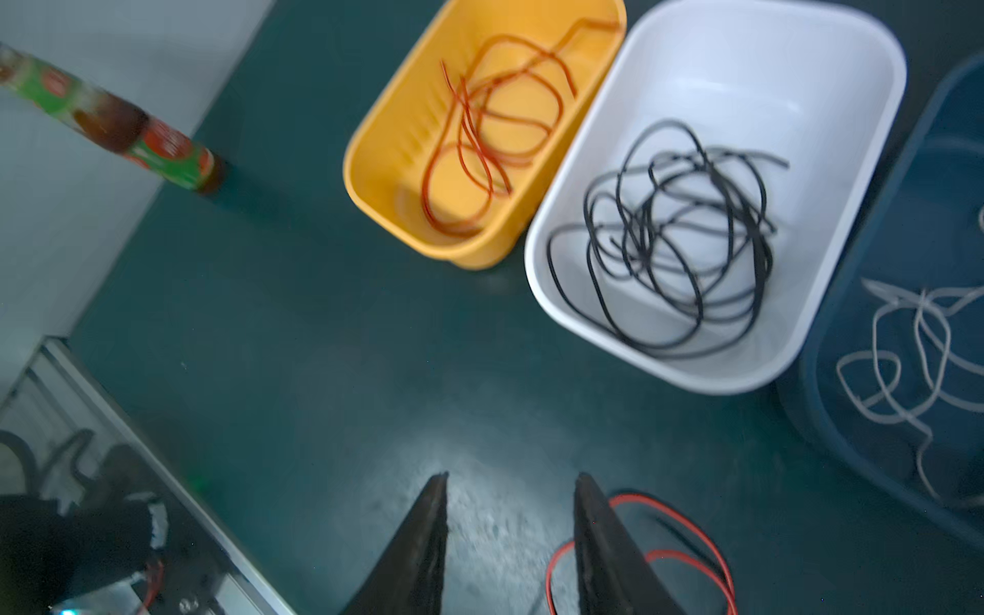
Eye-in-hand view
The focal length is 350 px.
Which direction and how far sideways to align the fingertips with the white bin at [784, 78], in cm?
right 20.6
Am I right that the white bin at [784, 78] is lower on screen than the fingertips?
no
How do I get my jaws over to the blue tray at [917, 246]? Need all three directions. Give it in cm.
right 27.2, up 1.3, forward 15.3
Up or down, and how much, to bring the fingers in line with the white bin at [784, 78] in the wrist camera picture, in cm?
up 10.8
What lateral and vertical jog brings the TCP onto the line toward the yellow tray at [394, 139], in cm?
left 10.4, up 6.5
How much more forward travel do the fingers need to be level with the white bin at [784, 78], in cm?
23.3
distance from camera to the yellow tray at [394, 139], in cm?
32.5
